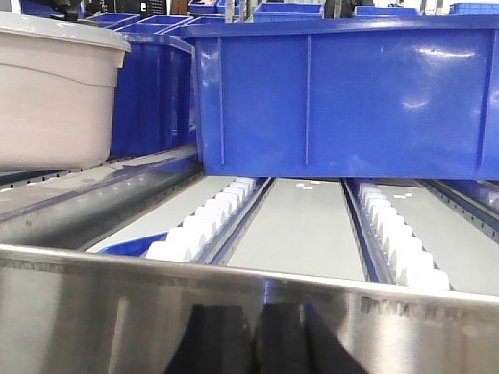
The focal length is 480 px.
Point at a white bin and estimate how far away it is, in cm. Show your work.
Position in the image: (22, 93)
Edges: (35, 17), (35, 169)
Size in the image = 169 − 17 = 152 px
Physical size ≈ 14.7 cm
Distance = focal length × physical size / size in the image = 480 × 14.7 / 152 = 46.4 cm
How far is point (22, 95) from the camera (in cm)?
46.2
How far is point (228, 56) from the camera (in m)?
0.52
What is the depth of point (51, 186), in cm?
36.2
